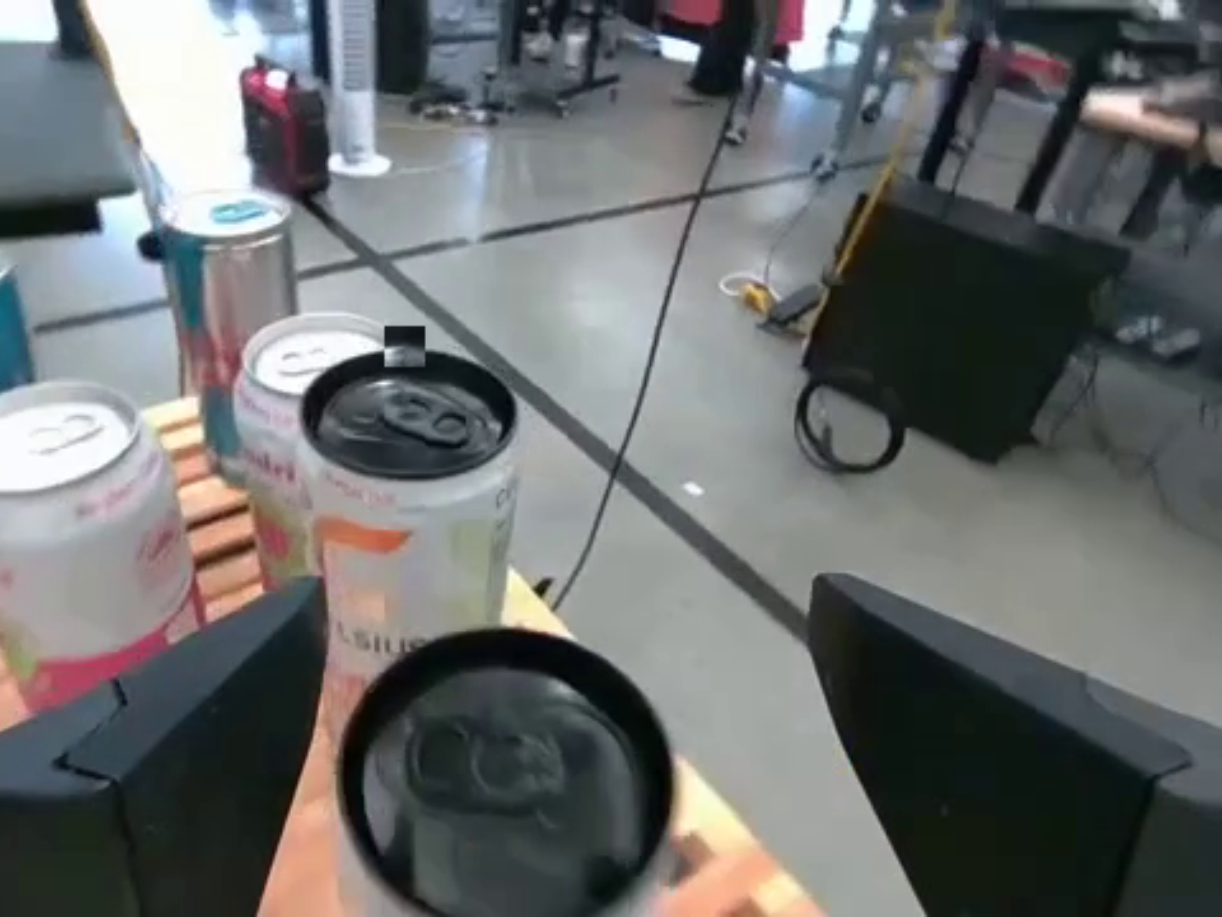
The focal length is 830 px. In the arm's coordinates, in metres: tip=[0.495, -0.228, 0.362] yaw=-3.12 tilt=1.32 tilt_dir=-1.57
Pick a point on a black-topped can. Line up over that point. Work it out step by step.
Black-topped can: pixel (502, 750)
Going straight down, the gripper lands at: (552, 774)
Error right in the picture: about -0.008 m
Error up in the picture: about 0.003 m
Picture right, in the arm's axes = (cos(yaw), sin(yaw)) = (cos(-3.12), sin(-3.12)) = (-1.000, -0.022)
Picture up, in the arm's axes = (-sin(yaw), cos(yaw)) = (0.022, -1.000)
Move = error right * picture right + error up * picture up = -0.008 * (-1.000, -0.022) + 0.003 * (0.022, -1.000) = (0.008, -0.003) m
Target = tip + move = (0.495, -0.228) + (0.008, -0.003) = (0.503, -0.231) m
Distance to move = sqrt(0.008^2 + (-0.003)^2) = 0.009 m
Already lined up (within 0.02 m)? 0.009 < 0.02, so yes
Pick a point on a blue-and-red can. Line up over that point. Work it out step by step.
Blue-and-red can: pixel (227, 227)
Going straight down, the gripper lands at: (552, 774)
Error right in the picture: about -0.120 m
Error up in the picture: about 0.253 m
Picture right, in the arm's axes = (cos(yaw), sin(yaw)) = (cos(-3.12), sin(-3.12)) = (-1.000, -0.022)
Picture up, in the arm's axes = (-sin(yaw), cos(yaw)) = (0.022, -1.000)
Move = error right * picture right + error up * picture up = -0.120 * (-1.000, -0.022) + 0.253 * (0.022, -1.000) = (0.126, -0.250) m
Target = tip + move = (0.495, -0.228) + (0.126, -0.250) = (0.621, -0.478) m
Distance to move = sqrt(0.126^2 + (-0.250)^2) = 0.280 m
Already lined up (within 0.02 m)? 0.280 >= 0.02, so no
